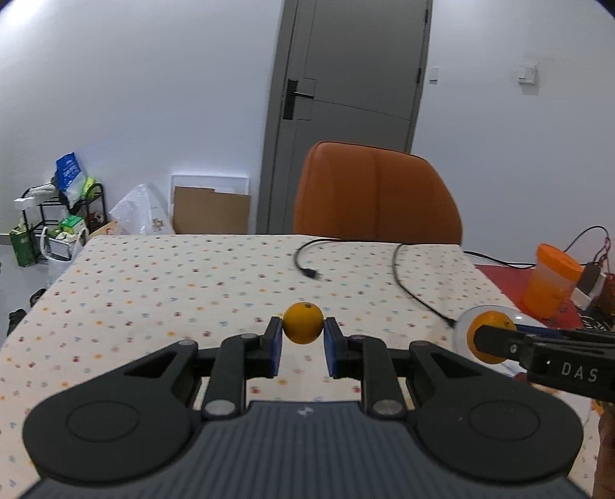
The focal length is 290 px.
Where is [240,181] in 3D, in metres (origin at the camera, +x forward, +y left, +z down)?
(1.499, 0.355, -0.410)

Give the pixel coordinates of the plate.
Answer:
(463, 326)

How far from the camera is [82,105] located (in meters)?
1.099

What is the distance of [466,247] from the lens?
112.7cm

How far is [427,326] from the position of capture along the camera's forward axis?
30.6 cm

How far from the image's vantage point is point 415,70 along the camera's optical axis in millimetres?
1324

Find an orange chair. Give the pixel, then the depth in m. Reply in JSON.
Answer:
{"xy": [377, 192], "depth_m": 0.628}

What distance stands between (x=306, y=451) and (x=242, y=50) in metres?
1.612

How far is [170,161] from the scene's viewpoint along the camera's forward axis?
1.391 metres

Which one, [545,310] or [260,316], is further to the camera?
[545,310]

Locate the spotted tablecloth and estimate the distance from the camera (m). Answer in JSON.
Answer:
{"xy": [173, 280], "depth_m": 0.322}

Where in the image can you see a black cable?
(419, 299)

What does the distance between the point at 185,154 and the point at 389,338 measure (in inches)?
58.26

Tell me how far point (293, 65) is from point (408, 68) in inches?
26.35

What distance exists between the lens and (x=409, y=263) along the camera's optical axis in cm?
43.9

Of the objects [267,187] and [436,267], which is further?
[267,187]

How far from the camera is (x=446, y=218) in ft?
2.121

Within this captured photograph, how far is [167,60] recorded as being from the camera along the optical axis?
1115mm

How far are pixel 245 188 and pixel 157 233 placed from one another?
534 millimetres

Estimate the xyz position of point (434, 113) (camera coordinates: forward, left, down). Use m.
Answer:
(1.302, -0.702, -0.778)

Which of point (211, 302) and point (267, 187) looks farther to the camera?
point (267, 187)
